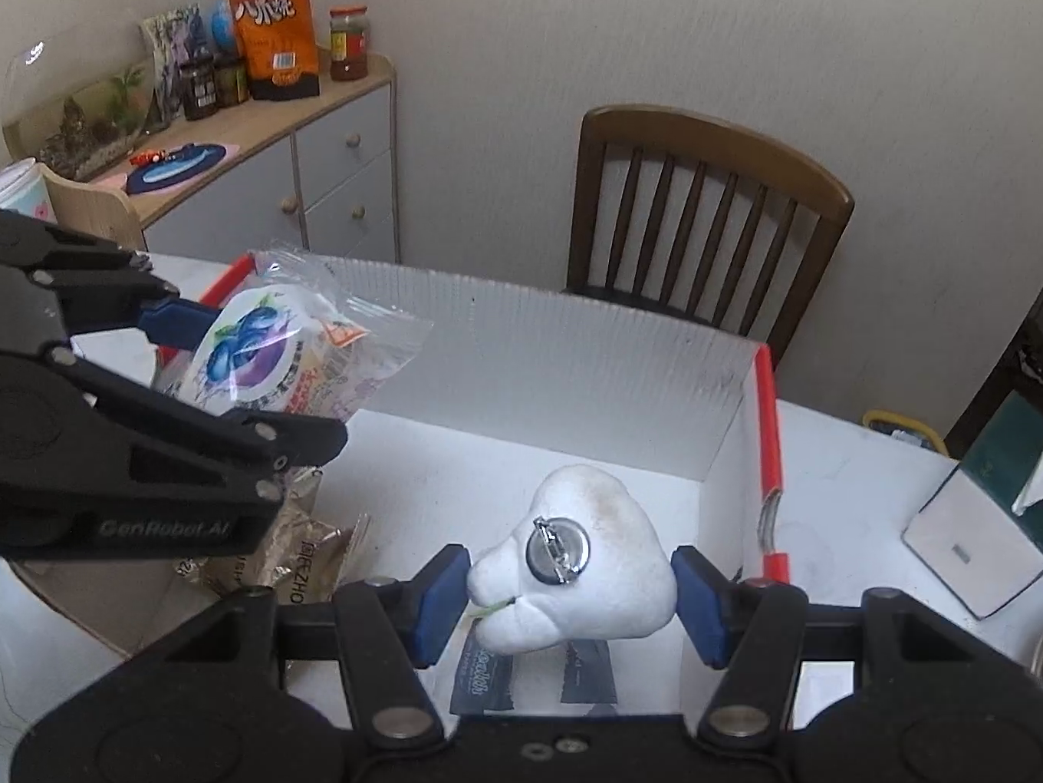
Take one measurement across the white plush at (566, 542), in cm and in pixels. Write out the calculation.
Physical span ≈ 4.3 cm
Edges: (557, 470), (578, 638)
Apparent span = √((578 - 557)² + (638 - 470)²) = 169 px
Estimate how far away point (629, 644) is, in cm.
26.3
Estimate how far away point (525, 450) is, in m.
0.34
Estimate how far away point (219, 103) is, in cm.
67.9
